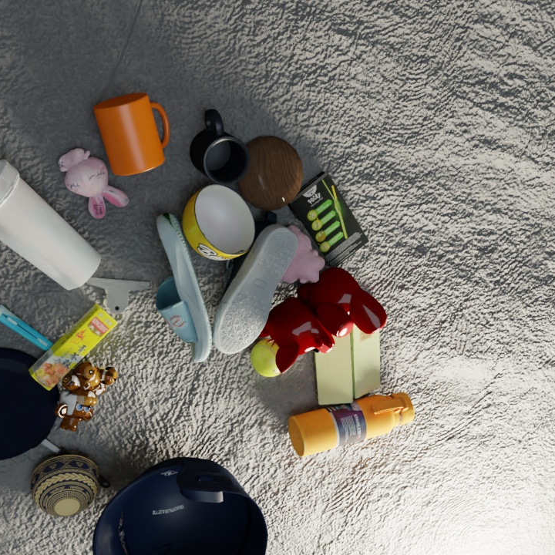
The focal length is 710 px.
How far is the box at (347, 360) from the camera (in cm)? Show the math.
Opposite edges: (352, 327), (352, 400)
Actual size ≈ 13.3 cm
Size in pixels = 400 - 327 = 73 px
Distance = focal length · actual size / size in pixels = 710 · 13.3 / 73 = 129.4 cm
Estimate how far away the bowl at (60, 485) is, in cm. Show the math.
Opposite edges: (30, 485), (100, 485)
Actual size ≈ 11.4 cm
Size in pixels = 100 - 30 = 70 px
Distance = focal length · actual size / size in pixels = 710 · 11.4 / 70 = 115.6 cm
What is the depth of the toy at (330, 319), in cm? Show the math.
Opposite edges: (275, 365), (382, 306)
Actual size ≈ 20.0 cm
Size in pixels = √((382 - 275)² + (365 - 306)²) = 122 px
Distance = focal length · actual size / size in pixels = 710 · 20.0 / 122 = 116.4 cm
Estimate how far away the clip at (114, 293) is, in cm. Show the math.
Opposite edges: (86, 282), (148, 287)
Actual size ≈ 9.8 cm
Size in pixels = √((148 - 86)² + (287 - 282)²) = 62 px
Distance = focal length · actual size / size in pixels = 710 · 9.8 / 62 = 112.2 cm
